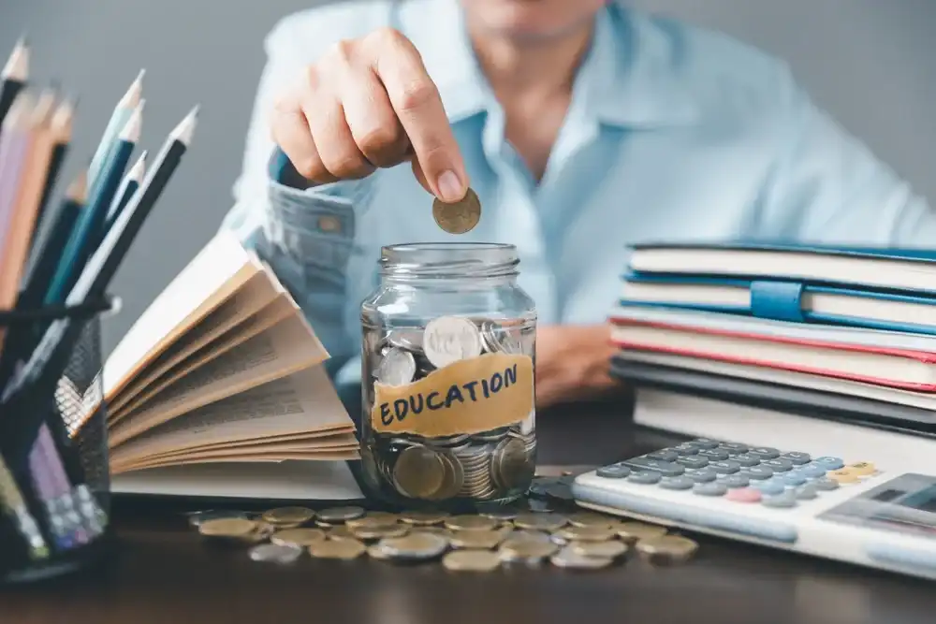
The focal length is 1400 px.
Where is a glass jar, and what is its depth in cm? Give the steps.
Position in the image: (448, 377)
Endpoints: (446, 508), (450, 244)
Size in pixels = √((450 - 446)² + (508 - 244)²) = 264 px
Real size ≈ 13.2 cm
Depth = focal length × real size / size in pixels = 1400 × 13.2 / 264 = 70.0 cm
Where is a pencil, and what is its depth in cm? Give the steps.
Position in the image: (94, 213)
Endpoints: (52, 303), (142, 103)
Size in pixels = √((142 - 52)² + (303 - 103)²) = 219 px
Real size ≈ 10.0 cm
Depth = focal length × real size / size in pixels = 1400 × 10.0 / 219 = 63.9 cm
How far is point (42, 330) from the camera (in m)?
0.614
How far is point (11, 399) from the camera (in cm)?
60.3
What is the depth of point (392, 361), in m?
0.708
